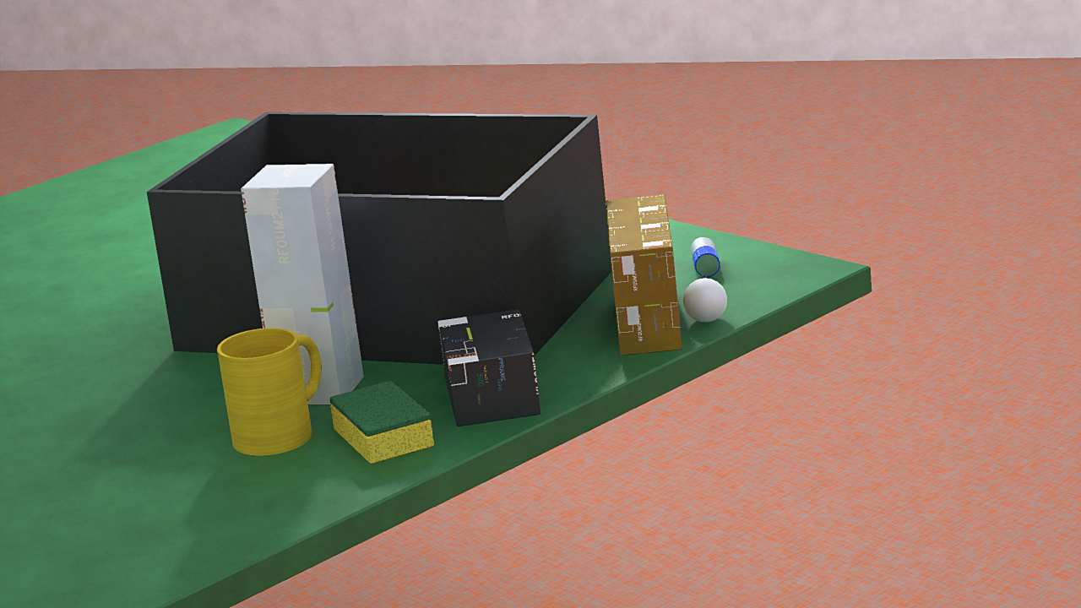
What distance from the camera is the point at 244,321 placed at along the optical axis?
2.426 meters

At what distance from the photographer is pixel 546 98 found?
226.07 inches

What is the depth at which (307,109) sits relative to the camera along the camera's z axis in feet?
19.254

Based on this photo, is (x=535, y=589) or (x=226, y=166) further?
(x=535, y=589)

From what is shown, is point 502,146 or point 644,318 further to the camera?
point 502,146

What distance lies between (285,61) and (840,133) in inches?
64.94

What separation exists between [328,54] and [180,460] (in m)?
4.071

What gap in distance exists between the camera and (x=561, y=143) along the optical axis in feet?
7.928

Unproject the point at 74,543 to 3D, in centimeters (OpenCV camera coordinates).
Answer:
(-39.4, 20.3, 207.4)

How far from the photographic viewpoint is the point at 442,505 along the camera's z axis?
12.257 ft

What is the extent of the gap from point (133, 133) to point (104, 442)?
3641 millimetres

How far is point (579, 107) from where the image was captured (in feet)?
18.513

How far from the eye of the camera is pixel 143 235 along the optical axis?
9.273 ft

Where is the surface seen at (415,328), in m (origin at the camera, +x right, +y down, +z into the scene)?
(-0.121, 0.023, 2.357)

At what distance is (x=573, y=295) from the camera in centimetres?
244.8

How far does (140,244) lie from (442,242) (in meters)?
0.606

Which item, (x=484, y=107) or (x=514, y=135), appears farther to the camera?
(x=484, y=107)
